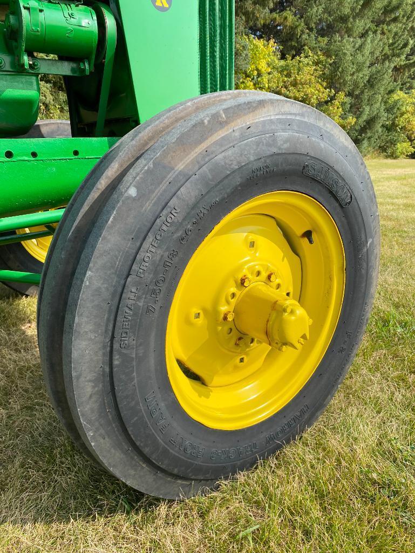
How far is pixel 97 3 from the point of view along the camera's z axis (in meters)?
1.81

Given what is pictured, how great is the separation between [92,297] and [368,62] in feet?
93.2

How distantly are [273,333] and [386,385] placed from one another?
1.03 metres

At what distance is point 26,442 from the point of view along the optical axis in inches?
70.4

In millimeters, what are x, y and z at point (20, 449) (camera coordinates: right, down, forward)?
(-791, 734, 1744)

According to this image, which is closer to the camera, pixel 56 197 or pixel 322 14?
pixel 56 197

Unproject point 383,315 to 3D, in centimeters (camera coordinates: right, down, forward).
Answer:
(119, 27, 278)

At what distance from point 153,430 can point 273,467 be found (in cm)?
59

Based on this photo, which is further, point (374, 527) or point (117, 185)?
point (374, 527)

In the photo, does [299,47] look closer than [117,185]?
No

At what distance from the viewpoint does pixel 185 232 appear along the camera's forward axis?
3.84 feet

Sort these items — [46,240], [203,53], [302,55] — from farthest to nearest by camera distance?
1. [302,55]
2. [46,240]
3. [203,53]

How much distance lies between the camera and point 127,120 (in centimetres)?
207

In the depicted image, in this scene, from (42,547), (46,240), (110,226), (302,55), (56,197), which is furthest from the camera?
(302,55)

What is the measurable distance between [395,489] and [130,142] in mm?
1498

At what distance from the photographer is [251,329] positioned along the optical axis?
1.49m

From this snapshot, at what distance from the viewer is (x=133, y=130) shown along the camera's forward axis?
1309 millimetres

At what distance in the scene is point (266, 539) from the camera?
1.32 metres

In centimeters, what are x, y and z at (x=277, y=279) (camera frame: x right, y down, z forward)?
(27, 1, 160)

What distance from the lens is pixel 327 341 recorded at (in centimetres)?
169

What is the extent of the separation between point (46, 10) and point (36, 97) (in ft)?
1.13

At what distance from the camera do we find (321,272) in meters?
1.65

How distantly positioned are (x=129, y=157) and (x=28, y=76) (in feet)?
2.98
